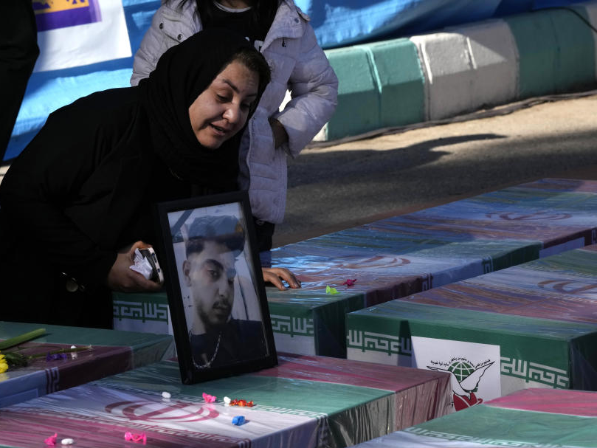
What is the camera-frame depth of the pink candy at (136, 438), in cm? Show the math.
Edges: (124, 435), (146, 439)
True size across the line of sight ≈ 3.6 cm
Size in the image = sqrt((146 - 124)^2 + (439 - 435)^2) = 22 px
Focal length ≈ 2200 px
Distance = focal length * true size / size in the image = 2200 * 3.6 / 22 = 360.0 cm
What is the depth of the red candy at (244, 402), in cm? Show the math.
Edges: (229, 402), (255, 404)
True size across the line of sight ≈ 4.4 cm
Size in the image = sqrt((255 - 229)^2 + (404 - 402)^2) = 26 px
Distance = focal length * true size / size in the image = 2200 * 4.4 / 26 = 372.3 cm
